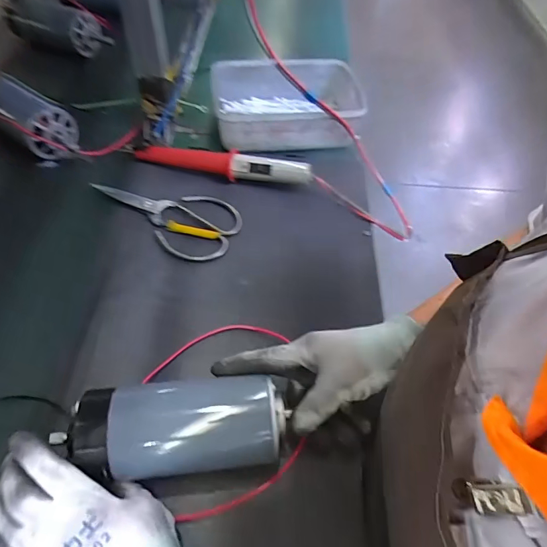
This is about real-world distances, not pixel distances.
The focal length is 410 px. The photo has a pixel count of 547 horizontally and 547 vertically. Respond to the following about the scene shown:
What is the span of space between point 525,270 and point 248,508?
0.285 metres

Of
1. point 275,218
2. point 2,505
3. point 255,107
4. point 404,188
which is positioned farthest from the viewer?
point 404,188

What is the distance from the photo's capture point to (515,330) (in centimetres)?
21.2

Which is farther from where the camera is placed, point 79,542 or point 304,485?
point 304,485

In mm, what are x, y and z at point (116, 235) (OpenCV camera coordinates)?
(-201, -49, 520)

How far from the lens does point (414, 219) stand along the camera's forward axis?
1.754m

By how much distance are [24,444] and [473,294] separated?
329 millimetres

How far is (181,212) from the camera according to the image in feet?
1.795

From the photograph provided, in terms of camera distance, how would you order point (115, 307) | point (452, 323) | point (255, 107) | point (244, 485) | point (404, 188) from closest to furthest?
point (452, 323), point (244, 485), point (115, 307), point (255, 107), point (404, 188)

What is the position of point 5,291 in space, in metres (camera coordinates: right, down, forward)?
(-0.294, 0.020, 0.445)

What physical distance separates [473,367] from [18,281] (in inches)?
18.21

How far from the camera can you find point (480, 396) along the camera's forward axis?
0.715ft

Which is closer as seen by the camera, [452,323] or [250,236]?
[452,323]

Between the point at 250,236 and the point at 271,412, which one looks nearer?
the point at 271,412

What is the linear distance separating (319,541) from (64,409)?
0.260 m

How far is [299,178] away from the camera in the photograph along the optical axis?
0.571 m

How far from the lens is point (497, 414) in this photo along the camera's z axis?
18.9cm

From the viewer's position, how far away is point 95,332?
1.401 ft

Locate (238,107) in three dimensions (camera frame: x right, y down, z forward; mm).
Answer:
(-64, -299, 739)

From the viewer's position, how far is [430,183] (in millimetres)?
1934

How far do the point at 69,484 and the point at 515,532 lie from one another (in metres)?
0.273

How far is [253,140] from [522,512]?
0.568 m

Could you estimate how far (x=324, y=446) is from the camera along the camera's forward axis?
372mm
